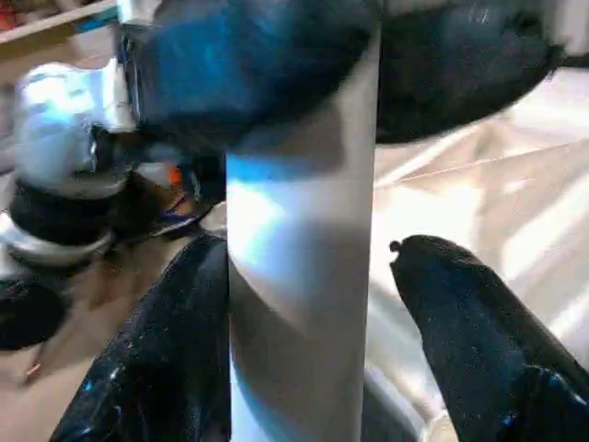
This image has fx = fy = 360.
Need depth of the spot at column 325, row 172 from the camera. Measure in centimetres. No need to be exact. Answer in JSON.
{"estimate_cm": 8}

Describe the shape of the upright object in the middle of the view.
a long, straight cylinder

Please report the distance between the lens and the spot at column 450, row 335. Measure in centimetres. No need to be exact. Answer in JSON.
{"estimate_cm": 8}

please estimate depth for the spot at column 299, row 305
Measure in centimetres. No need to be exact. Answer in JSON.
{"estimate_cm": 9}

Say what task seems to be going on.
handling an upright object with a robot gripper

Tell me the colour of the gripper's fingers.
The gripper's fingers are black.

How far does the spot at column 315, row 399 lie from the point of view of this shot, in centimetres? No need to be exact. Answer in JSON.
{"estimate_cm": 9}

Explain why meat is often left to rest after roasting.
Resting lets the juices settle back into the meat, so less runs out when it is carved.

